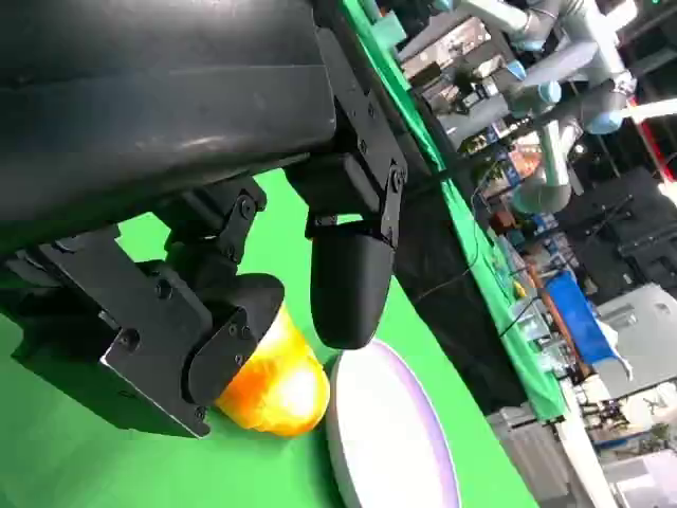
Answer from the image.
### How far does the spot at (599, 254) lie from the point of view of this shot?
Around 252.8 cm.

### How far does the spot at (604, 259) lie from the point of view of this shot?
Around 251.9 cm.

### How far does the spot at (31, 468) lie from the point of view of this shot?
Around 14.7 cm.

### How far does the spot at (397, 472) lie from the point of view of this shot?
Around 35.2 cm.

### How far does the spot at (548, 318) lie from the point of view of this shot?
Around 120.3 cm.

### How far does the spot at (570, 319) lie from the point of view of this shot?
Around 117.8 cm.

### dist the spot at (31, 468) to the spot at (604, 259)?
Around 291.8 cm.

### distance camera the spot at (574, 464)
Around 119.6 cm.

